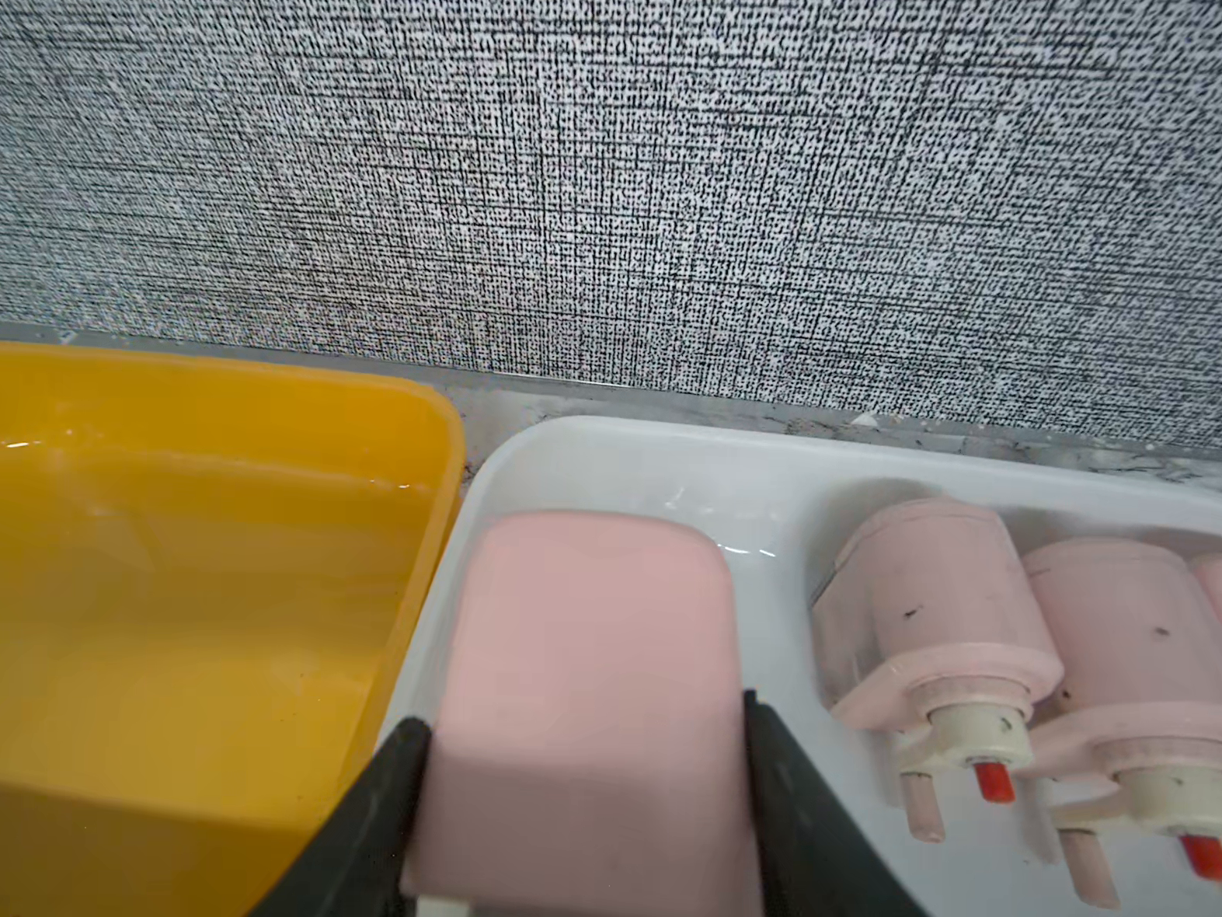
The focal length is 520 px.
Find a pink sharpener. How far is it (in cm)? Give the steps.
Pixel: (576, 638)
Edge pixels: (436, 721), (746, 721)
Span in the image = 746 - 436 = 310 px
Real span: about 5.1 cm
Depth = focal length * real span / span in the image = 520 * 5.1 / 310 = 8.6 cm
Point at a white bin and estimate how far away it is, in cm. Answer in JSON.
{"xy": [655, 451], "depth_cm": 25.1}
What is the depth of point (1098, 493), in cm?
22.5
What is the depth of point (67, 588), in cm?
28.8
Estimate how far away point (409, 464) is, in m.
0.297
